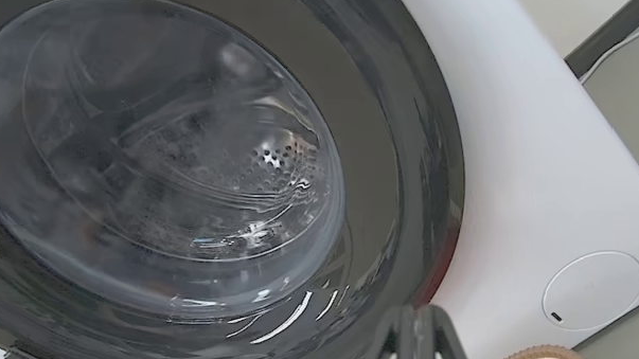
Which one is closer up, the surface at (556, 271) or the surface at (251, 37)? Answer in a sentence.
The surface at (251, 37) is in front.
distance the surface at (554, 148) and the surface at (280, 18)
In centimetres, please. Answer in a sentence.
That's roughly 23.7 cm.
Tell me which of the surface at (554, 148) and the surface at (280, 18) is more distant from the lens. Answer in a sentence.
It's the surface at (554, 148).
